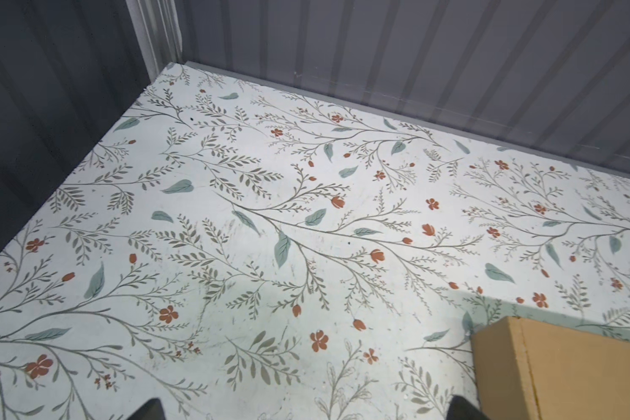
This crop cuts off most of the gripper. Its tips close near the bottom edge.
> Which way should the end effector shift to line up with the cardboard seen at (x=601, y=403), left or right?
I'd say right.
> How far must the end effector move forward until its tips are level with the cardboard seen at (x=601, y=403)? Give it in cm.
6.5 centimetres in the pointing direction.
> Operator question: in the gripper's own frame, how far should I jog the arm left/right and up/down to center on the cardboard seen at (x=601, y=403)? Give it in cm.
It's 20.3 centimetres right and 8.5 centimetres down.
